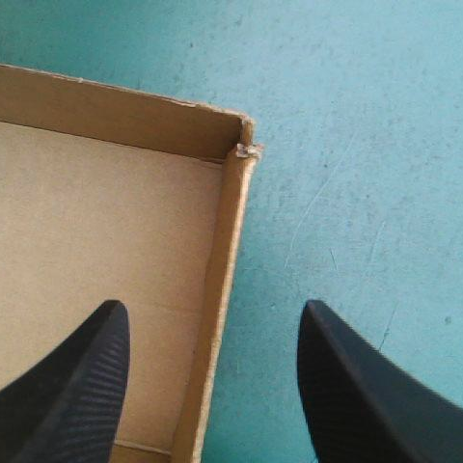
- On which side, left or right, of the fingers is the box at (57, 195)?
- left
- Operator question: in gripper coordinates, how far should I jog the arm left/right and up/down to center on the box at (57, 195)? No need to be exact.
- left by 93 millimeters and down by 23 millimeters
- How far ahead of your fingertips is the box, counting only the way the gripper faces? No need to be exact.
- about 176 millimeters
